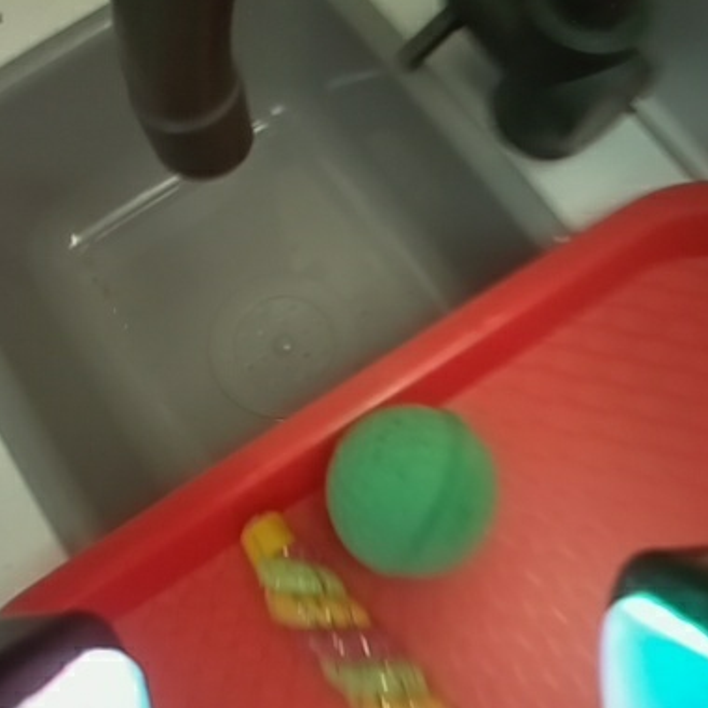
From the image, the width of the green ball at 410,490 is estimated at 3.9 centimeters.
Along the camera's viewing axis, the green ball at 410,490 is 13.5 centimeters out.
